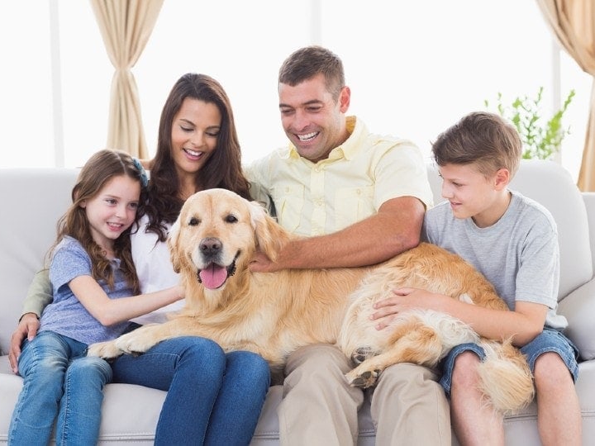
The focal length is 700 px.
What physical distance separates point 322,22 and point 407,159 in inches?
121

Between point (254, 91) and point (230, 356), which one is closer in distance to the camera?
point (230, 356)

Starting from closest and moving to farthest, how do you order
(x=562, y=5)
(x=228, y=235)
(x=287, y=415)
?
(x=287, y=415), (x=228, y=235), (x=562, y=5)

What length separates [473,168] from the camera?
2.00m

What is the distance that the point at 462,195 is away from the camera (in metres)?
2.00

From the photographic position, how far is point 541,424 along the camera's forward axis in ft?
5.92

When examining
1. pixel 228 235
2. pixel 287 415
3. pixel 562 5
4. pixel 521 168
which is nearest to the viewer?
pixel 287 415

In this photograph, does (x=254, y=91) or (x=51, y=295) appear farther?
(x=254, y=91)

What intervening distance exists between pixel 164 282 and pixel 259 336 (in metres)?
0.43

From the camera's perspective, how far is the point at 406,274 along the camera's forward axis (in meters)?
2.15

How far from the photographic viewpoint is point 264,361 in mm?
1936

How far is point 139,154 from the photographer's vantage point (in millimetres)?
4698

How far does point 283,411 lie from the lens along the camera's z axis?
5.82ft

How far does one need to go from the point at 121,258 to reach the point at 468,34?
150 inches

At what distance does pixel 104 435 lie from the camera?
1829 millimetres

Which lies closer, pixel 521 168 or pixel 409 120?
pixel 521 168

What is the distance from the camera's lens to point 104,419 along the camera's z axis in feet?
6.01

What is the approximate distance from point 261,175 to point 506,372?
1259 millimetres

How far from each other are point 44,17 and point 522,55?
3585 millimetres

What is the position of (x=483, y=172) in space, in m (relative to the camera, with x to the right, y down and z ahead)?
(0.53, -0.15, 2.00)

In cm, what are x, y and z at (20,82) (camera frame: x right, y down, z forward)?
(-200, -102, 508)

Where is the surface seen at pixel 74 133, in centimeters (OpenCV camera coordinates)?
(-163, -66, 515)

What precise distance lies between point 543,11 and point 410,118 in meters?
1.21
